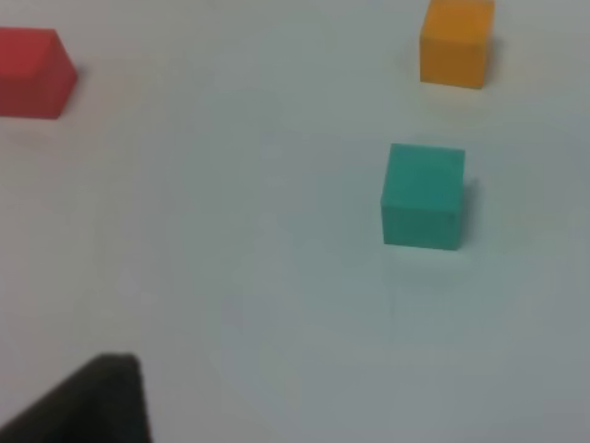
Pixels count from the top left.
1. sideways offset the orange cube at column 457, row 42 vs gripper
I'd say 43mm to the right.
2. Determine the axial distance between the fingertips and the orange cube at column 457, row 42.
About 358mm, forward only.
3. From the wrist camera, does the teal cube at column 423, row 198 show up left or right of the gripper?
Right, no doubt.
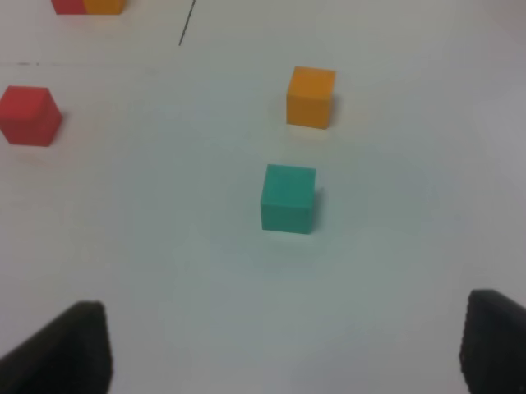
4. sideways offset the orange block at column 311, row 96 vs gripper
I'd say 43mm to the right.
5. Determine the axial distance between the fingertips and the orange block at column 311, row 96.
About 359mm, forward only.
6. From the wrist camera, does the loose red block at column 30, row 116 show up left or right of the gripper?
Left, no doubt.
